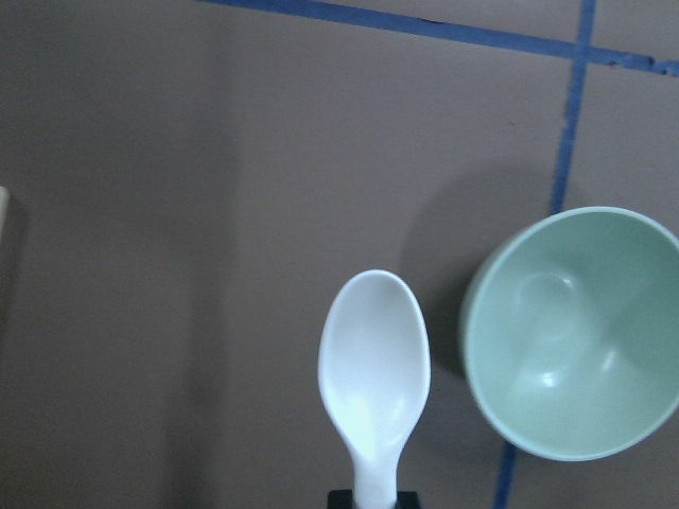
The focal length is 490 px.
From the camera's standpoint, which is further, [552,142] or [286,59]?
[552,142]

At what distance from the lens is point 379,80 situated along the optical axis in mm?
292

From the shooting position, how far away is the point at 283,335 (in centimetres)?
29.6

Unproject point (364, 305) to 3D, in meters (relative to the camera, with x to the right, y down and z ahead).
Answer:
(0.008, 0.016, 0.165)

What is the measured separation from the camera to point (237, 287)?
292mm

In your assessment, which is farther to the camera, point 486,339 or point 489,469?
point 489,469

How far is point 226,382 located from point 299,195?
0.120 meters

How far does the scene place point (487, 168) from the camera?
302mm

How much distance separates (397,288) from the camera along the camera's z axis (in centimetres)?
16.7

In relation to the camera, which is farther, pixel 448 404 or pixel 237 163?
pixel 448 404

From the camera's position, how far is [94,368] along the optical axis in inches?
11.29

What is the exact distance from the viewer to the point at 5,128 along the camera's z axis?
27.3cm

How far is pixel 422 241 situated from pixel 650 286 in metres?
0.132

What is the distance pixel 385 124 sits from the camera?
0.294 m

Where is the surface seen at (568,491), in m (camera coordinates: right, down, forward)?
(0.150, 0.154, 0.323)

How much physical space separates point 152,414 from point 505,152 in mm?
265

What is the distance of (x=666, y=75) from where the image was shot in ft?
1.019

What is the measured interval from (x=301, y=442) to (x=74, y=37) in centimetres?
26.8

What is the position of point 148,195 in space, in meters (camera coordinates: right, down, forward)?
(-0.110, -0.035, 0.283)

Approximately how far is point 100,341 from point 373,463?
205mm

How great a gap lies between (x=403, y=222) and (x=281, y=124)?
0.092m
